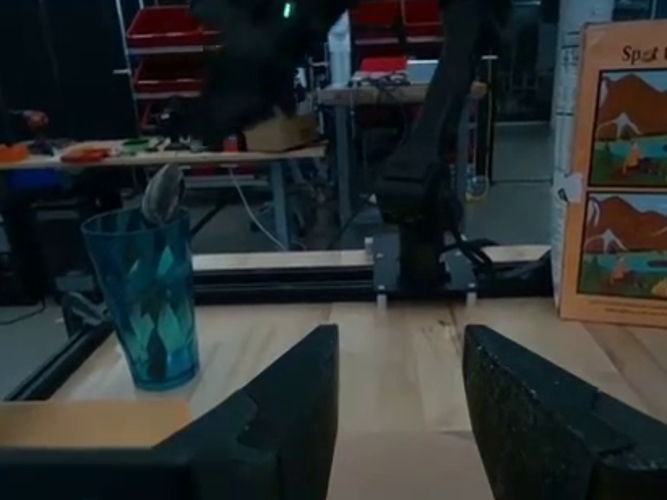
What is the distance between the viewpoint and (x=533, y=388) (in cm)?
7.3

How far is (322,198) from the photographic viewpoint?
338.8 centimetres

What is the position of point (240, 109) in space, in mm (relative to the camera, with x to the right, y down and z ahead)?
(-78, -120, 456)

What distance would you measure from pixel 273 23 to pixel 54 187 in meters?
2.693

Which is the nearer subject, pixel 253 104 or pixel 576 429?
pixel 576 429

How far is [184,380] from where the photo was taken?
0.502 meters

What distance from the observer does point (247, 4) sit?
402 mm

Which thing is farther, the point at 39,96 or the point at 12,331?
the point at 39,96

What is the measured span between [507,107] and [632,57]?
4728 mm

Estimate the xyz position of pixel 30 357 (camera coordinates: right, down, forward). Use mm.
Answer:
(-1235, 441, 2192)

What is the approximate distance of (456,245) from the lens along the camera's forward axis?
66.0 centimetres

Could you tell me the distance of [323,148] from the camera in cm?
258.2

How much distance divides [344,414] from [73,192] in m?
2.647

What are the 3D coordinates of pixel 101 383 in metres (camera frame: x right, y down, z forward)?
(-0.218, 0.126, 0.504)

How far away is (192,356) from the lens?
50.9cm

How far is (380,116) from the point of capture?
3.179m

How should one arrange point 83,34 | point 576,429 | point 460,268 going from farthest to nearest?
point 83,34 → point 460,268 → point 576,429

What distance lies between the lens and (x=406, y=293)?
63.0 centimetres

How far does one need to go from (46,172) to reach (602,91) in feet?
9.226

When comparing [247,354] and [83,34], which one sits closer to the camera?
[247,354]

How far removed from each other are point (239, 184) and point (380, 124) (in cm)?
103.1

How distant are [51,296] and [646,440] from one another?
3.074m

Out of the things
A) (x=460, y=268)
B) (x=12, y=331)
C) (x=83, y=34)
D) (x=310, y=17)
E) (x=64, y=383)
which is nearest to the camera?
(x=310, y=17)
